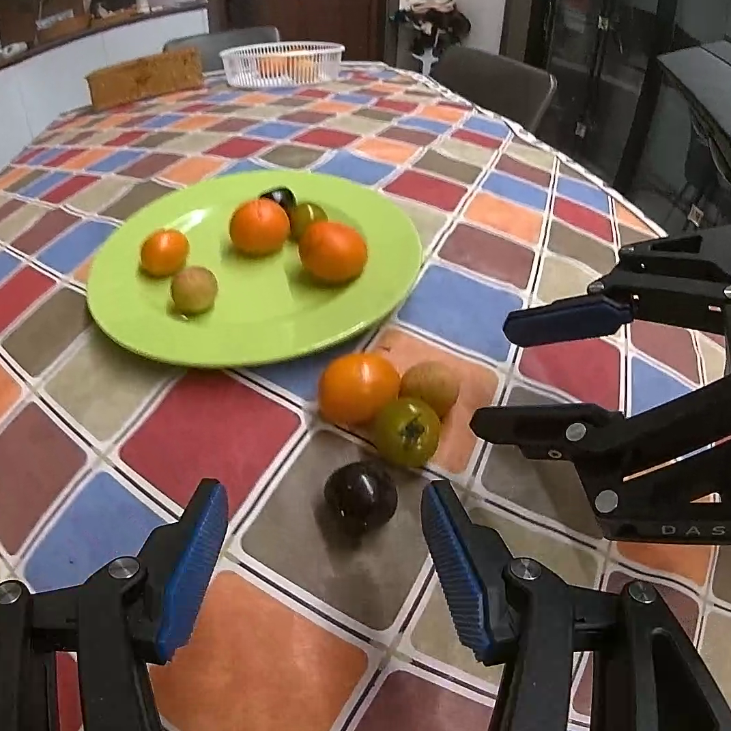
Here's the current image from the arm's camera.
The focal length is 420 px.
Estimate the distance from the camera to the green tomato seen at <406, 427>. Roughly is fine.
around 17 cm
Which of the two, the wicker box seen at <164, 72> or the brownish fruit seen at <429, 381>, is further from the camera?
the wicker box
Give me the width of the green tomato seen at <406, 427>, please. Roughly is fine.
around 3 cm
